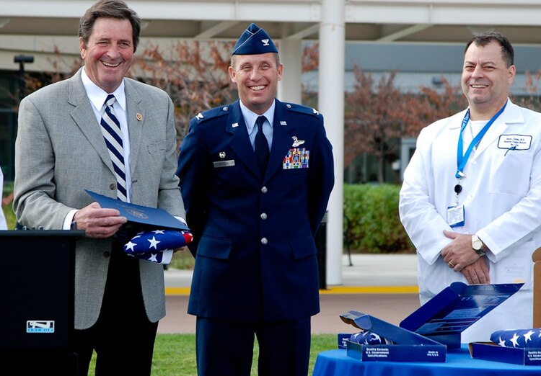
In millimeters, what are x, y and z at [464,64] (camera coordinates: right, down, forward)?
(955, -608, 5177)

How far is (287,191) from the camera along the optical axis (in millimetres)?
4996

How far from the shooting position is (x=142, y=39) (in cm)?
2587

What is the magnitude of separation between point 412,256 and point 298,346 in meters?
16.7

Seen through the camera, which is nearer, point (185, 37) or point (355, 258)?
point (185, 37)

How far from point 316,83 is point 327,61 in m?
20.0

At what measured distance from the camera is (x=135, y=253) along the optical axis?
408cm

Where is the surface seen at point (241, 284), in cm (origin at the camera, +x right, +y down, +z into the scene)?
(-14, 45, 490)

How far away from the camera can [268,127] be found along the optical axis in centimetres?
506

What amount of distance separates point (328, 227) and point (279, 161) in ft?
28.9

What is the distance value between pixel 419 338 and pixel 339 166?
10.00 m

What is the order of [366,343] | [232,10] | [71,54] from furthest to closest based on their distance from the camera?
[71,54] > [232,10] > [366,343]

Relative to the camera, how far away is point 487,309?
12.6ft

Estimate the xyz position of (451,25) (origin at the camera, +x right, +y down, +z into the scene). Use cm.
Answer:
(246, -221, 1432)

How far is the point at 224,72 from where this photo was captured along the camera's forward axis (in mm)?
24663

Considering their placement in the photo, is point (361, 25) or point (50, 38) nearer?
point (361, 25)

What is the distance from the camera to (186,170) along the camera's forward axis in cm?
499

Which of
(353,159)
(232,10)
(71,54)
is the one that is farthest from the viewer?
(353,159)

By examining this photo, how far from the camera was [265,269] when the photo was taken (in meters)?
4.90

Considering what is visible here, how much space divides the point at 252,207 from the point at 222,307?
49cm

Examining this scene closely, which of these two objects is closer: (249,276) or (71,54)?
(249,276)

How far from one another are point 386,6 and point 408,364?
10661mm

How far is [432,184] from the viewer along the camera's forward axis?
527 cm
